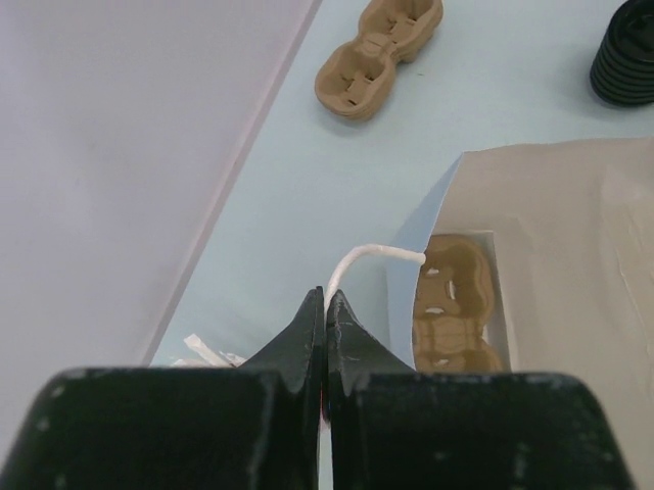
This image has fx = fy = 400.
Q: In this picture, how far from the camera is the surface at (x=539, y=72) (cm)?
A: Roughly 51.7 centimeters.
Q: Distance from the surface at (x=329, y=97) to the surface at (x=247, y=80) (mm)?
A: Roughly 182 millimeters.
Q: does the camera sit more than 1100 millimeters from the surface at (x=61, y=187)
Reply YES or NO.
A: NO.
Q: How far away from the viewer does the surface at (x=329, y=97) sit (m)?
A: Roughly 0.571 meters.
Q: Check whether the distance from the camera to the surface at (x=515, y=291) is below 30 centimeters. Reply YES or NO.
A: NO.
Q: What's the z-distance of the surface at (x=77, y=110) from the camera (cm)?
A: Roughly 47.4 centimeters.
